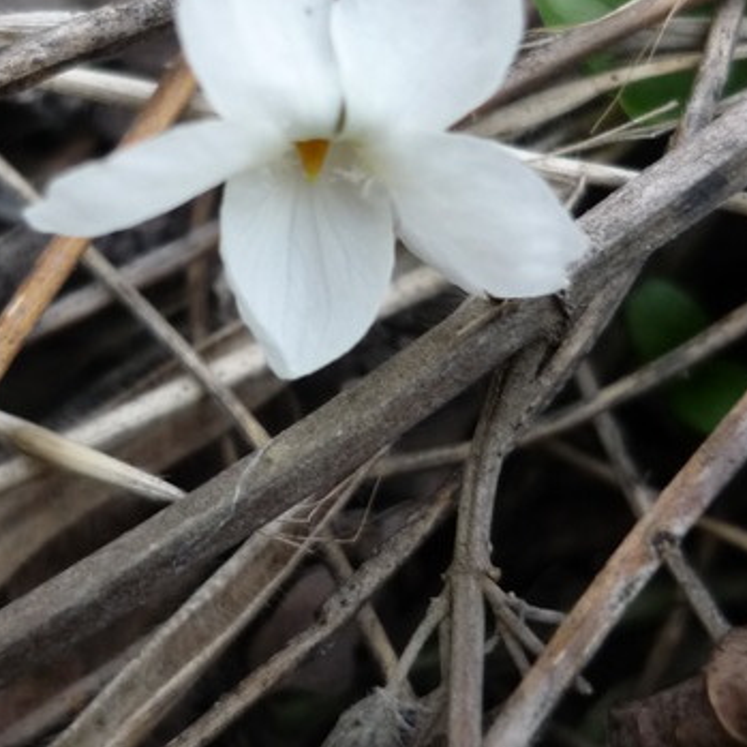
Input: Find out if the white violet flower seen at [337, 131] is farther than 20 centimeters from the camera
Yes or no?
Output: No.
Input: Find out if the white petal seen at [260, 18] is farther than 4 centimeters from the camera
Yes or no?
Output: Yes.
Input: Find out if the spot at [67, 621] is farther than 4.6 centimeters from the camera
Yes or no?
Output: Yes.
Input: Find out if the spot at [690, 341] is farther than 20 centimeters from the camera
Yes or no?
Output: No.
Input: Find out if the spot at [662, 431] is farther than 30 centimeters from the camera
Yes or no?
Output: No.
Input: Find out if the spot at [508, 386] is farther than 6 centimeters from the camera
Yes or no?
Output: Yes.
